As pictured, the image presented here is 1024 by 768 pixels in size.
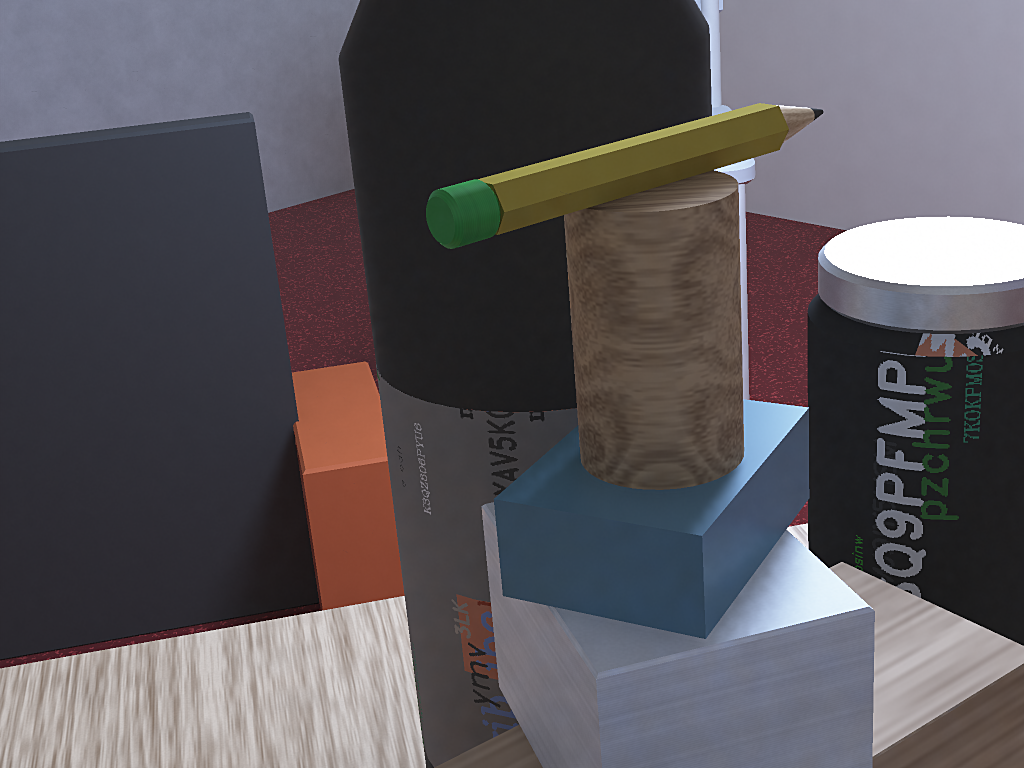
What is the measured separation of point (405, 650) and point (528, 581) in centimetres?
26.5

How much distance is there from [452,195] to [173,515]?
5.220 feet

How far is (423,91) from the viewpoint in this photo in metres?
0.310

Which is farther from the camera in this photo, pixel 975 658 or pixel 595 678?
pixel 975 658

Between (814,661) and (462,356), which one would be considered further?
(462,356)

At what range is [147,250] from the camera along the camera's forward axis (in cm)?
164.0

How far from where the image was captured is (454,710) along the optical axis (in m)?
0.377

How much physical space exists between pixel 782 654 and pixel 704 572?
2.3 cm

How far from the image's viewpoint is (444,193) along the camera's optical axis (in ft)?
0.767

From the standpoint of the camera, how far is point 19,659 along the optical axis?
178.2 cm

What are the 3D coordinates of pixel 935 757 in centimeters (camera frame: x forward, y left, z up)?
(31.6, -9.3, -8.2)

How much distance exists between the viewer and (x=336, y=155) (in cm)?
381.2

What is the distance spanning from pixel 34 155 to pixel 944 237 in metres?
1.311

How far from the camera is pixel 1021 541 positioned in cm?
44.8

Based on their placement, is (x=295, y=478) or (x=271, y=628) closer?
(x=271, y=628)

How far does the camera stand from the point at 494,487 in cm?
34.1

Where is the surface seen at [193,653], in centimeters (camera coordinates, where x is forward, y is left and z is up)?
(54.0, 11.9, -10.1)
